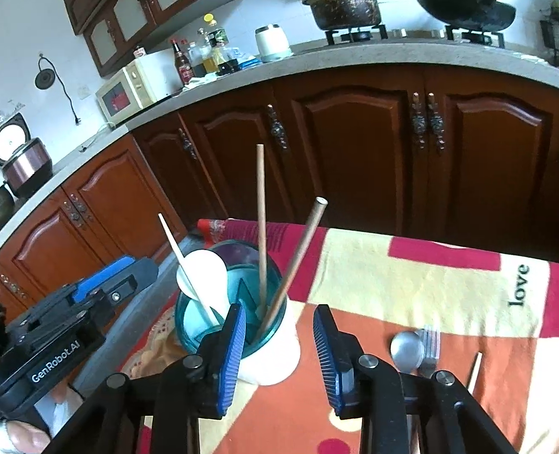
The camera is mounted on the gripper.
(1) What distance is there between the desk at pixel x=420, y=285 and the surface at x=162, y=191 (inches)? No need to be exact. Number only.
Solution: 49
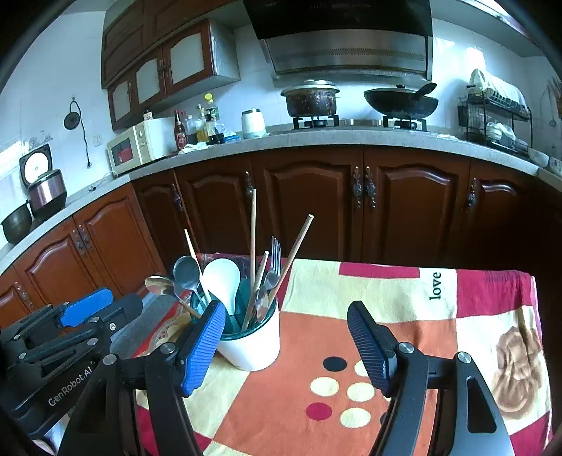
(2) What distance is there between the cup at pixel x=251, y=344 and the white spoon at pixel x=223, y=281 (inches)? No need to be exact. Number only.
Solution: 4
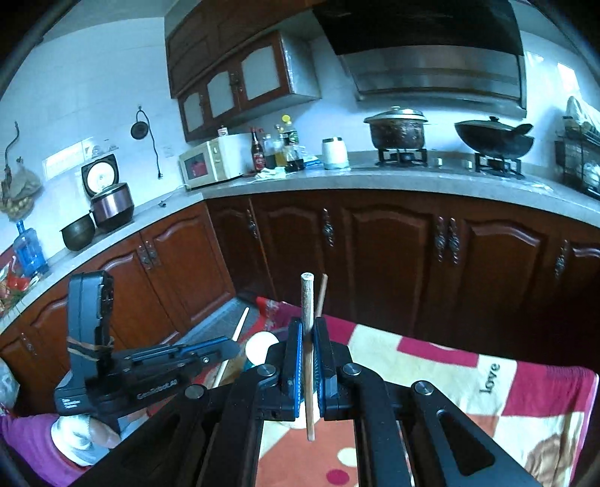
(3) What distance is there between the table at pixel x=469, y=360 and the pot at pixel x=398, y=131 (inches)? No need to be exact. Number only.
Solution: 29
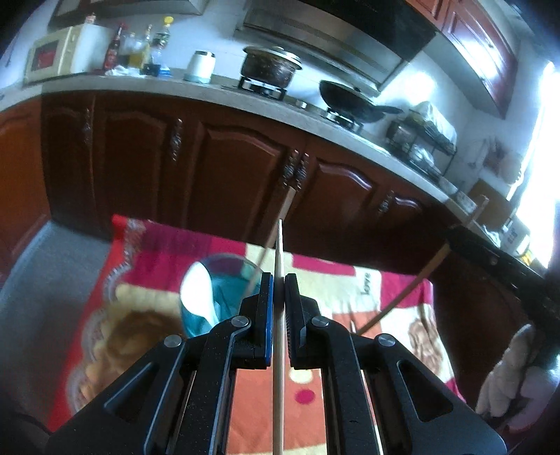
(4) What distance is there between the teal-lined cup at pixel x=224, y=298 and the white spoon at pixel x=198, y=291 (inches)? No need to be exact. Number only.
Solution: 2
